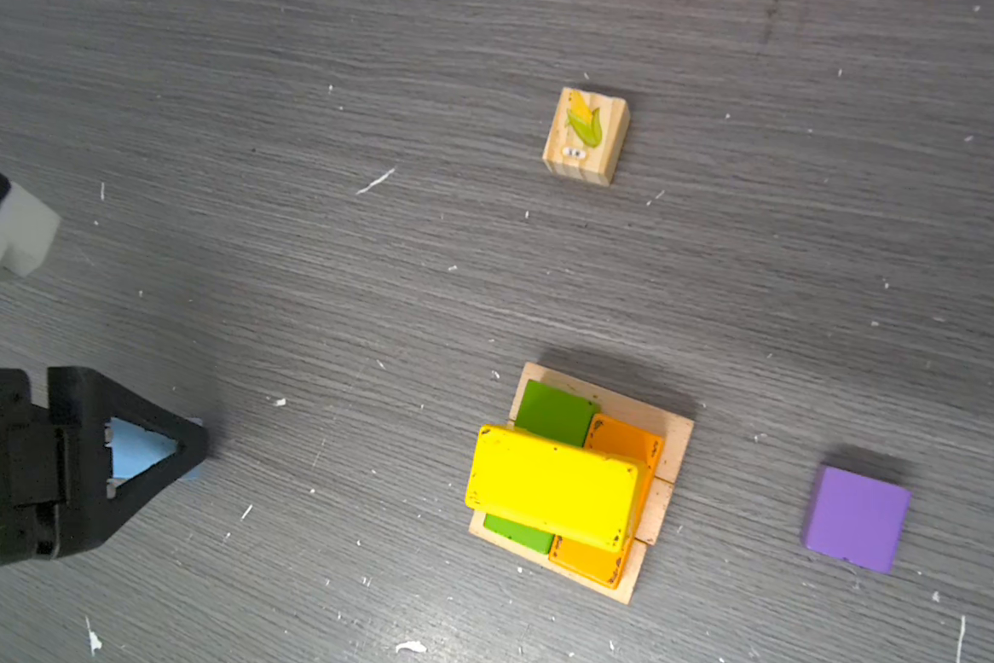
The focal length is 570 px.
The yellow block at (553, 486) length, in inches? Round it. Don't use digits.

Two inches

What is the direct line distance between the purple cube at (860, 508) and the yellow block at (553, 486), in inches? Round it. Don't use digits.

Four inches

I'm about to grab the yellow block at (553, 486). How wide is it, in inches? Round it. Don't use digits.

One inch

